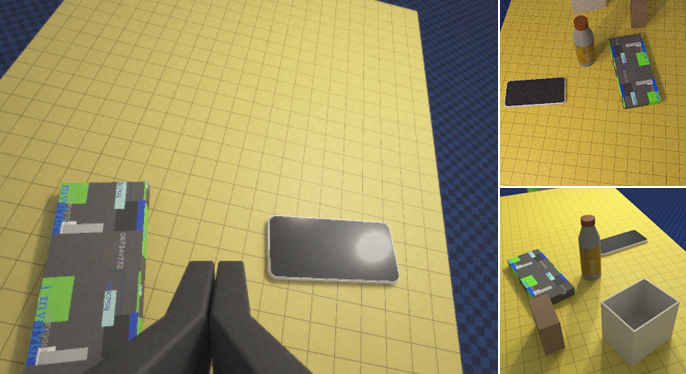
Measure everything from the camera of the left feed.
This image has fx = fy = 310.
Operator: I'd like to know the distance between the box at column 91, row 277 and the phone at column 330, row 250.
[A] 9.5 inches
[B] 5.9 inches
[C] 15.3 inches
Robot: A
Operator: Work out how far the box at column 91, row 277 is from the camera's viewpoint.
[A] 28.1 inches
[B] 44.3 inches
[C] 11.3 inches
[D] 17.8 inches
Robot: C
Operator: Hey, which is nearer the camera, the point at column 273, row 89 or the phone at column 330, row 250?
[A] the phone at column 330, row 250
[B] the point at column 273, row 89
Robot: A
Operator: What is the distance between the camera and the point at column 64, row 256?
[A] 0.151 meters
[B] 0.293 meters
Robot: B
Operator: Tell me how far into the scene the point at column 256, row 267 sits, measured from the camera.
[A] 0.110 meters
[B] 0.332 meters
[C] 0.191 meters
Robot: B
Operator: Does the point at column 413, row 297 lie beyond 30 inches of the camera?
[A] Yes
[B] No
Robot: B
